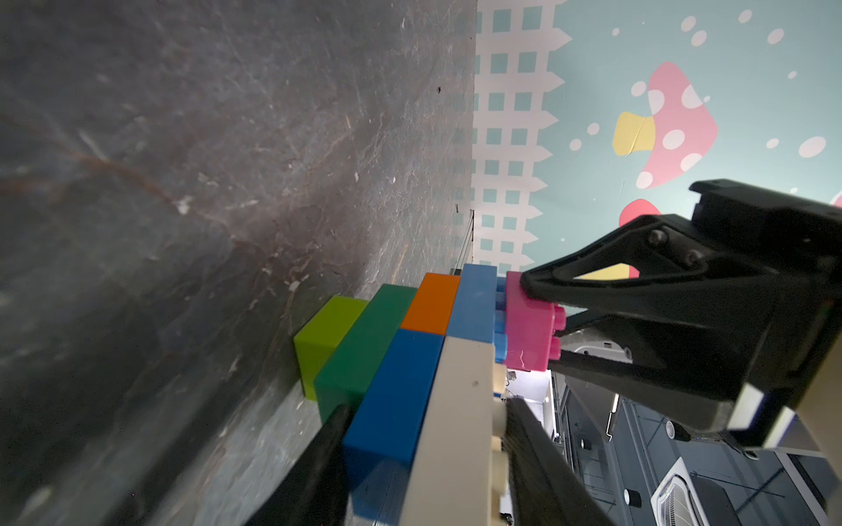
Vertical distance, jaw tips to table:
5.8 cm
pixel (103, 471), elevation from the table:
0.0 cm
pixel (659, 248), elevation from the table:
15.1 cm
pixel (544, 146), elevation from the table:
13.5 cm
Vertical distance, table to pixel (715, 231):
17.1 cm
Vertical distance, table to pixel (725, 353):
17.3 cm
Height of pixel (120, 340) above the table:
0.0 cm
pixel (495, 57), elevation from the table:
3.0 cm
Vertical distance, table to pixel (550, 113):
13.8 cm
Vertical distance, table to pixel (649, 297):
13.6 cm
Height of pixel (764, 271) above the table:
16.9 cm
